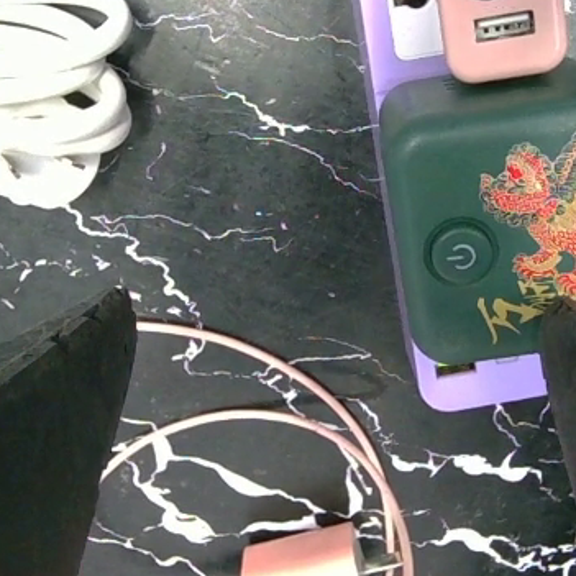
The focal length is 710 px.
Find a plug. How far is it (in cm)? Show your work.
Position in the image: (309, 571)
Endpoints: (243, 566), (396, 566)
Size in the image = 396 - 243 = 153 px
Real size ≈ 5.6 cm
Depth = focal length × real size / size in the image = 710 × 5.6 / 153 = 26.0 cm
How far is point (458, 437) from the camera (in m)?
0.26
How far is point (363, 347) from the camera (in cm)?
25.1
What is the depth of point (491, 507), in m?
0.27
